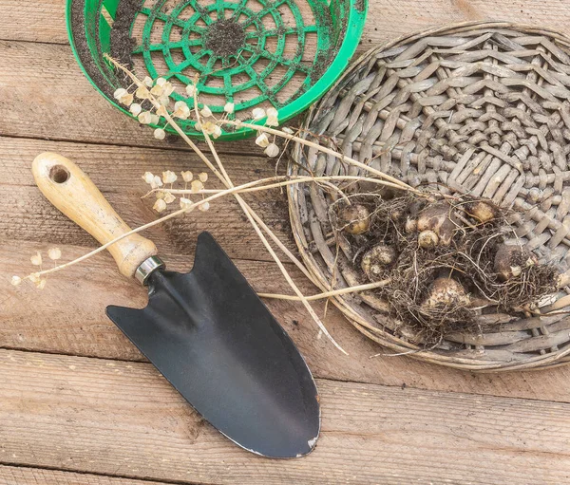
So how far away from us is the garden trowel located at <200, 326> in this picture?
26.5 inches
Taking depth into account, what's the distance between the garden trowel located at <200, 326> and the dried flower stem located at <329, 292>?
4.1 inches
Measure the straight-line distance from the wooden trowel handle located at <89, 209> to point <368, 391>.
10.0 inches
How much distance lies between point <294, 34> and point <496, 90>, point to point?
6.8 inches
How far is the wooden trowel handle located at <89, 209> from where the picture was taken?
25.7 inches
